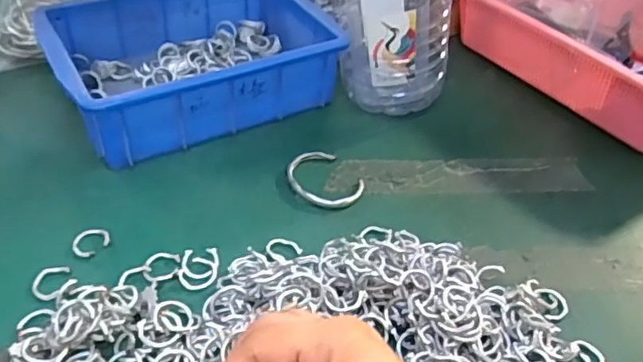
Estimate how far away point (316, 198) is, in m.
0.469
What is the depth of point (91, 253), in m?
0.409
